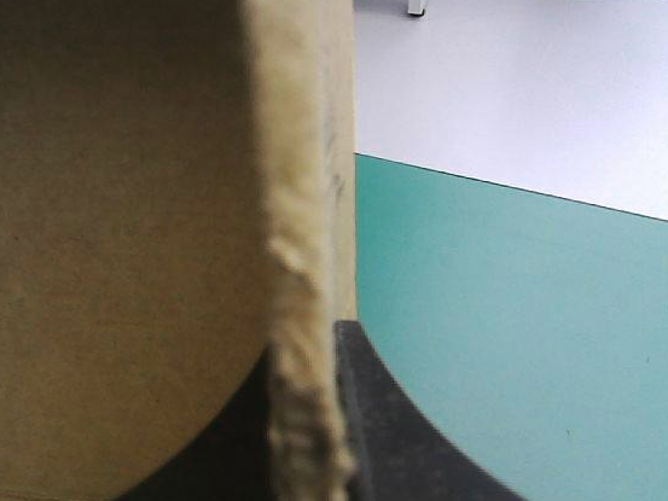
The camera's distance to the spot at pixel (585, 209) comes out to 0.566 m.
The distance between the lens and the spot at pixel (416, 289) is 0.539 m.
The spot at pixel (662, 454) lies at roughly 0.440 m from the camera.
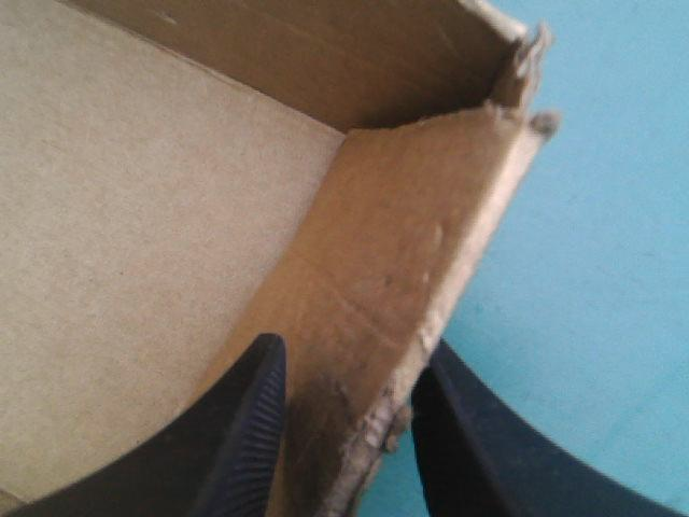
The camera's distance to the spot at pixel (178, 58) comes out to 0.203 m.
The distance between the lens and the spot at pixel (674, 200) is 0.195 m.
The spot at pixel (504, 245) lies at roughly 0.200 m from the camera.
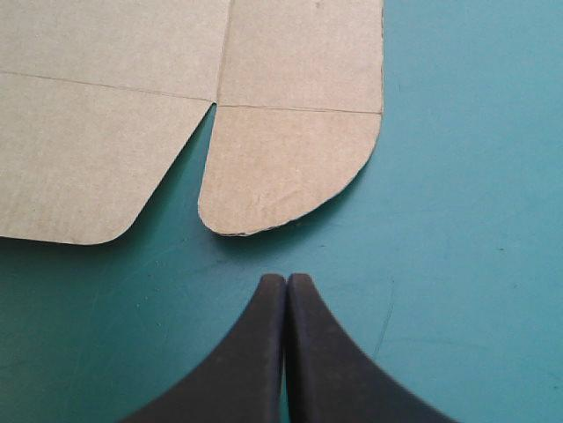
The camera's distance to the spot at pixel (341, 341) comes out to 0.084 m.
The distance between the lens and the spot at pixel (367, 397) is 0.066 m.
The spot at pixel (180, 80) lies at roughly 0.232 m from the camera.
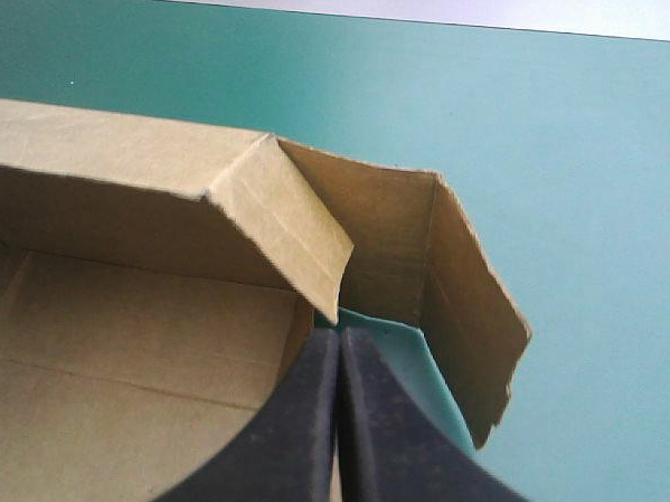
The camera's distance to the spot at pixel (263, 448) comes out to 0.075 m.
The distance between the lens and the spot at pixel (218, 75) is 0.623 m.
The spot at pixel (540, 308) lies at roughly 0.456 m from the camera.
